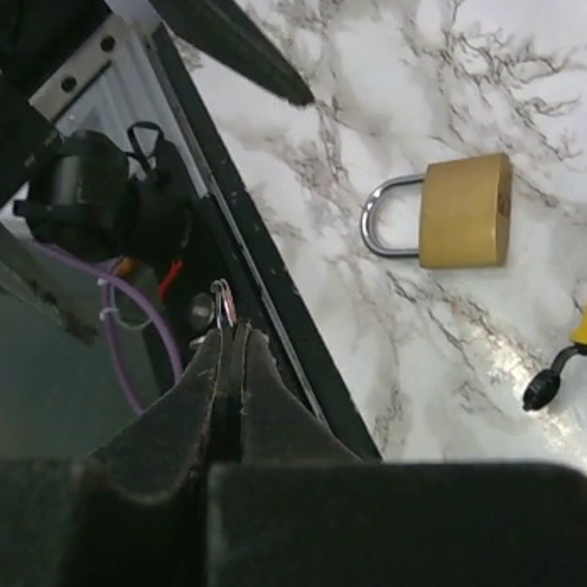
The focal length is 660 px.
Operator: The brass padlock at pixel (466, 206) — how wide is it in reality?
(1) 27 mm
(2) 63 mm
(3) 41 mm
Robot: 2
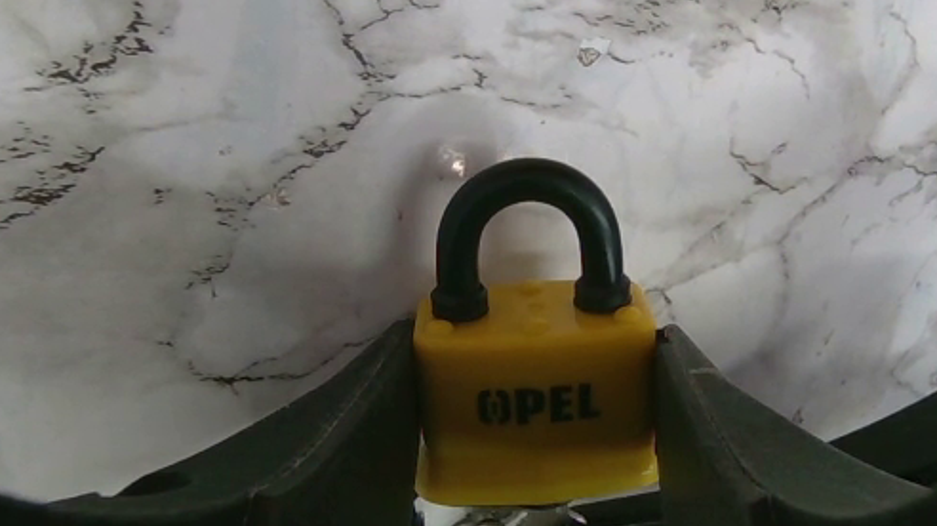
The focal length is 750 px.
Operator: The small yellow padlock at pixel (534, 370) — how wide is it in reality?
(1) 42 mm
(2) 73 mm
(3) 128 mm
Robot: 1
